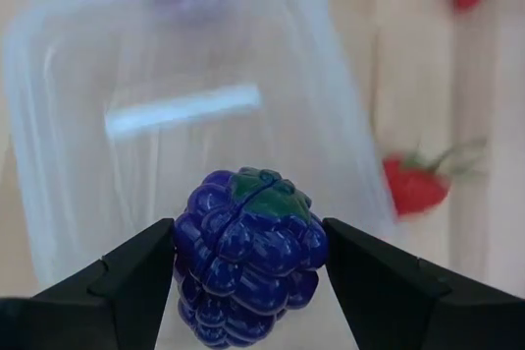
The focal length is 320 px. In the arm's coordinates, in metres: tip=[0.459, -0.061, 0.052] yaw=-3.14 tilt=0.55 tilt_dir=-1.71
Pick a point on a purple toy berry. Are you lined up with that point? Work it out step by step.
Purple toy berry: pixel (243, 261)
Spot straight below the gripper: (251, 234)
Offset right in the image ~ -0.006 m
Offset up in the image ~ -0.007 m
Image right, in the arm's axes = (cos(yaw), sin(yaw)) = (cos(-3.14), sin(-3.14)) = (-1.000, -0.002)
Image up, in the arm's axes = (-sin(yaw), cos(yaw)) = (0.002, -1.000)
Move = offset right * image right + offset up * image up = -0.006 * (-1.000, -0.002) + (-0.007) * (0.002, -1.000) = (0.006, 0.007) m
New position = tip + move = (0.459, -0.061) + (0.006, 0.007) = (0.465, -0.054) m
Distance to move = sqrt(0.006**2 + 0.007**2) = 0.009 m
Lined up (within 0.02 m)? 0.009 < 0.02, so yes
